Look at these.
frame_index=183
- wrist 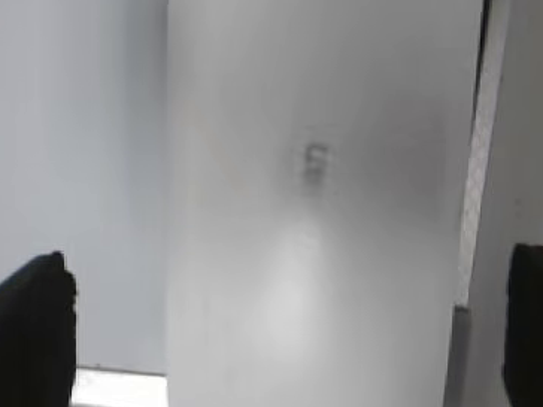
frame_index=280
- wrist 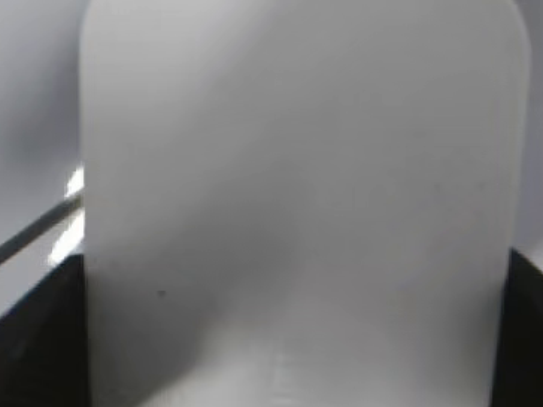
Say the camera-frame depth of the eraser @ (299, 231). 4 inches
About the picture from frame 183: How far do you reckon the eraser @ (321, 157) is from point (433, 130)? 1 inch
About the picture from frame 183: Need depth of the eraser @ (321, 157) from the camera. 6 inches
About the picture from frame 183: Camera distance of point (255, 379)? 7 inches
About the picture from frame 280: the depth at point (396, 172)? 4 inches
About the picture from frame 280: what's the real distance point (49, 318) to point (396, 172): 2 inches
